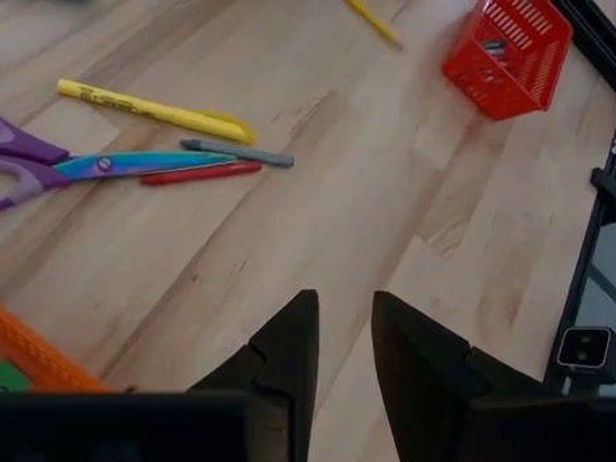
Laterally, the yellow marker lies away from the gripper tips by 12.1 cm left.
To line the gripper up with the yellow marker in its own frame, it must move 3.9 cm up.
Along the gripper's pointing direction, the yellow marker lies ahead of the fingertips by 21.5 cm.
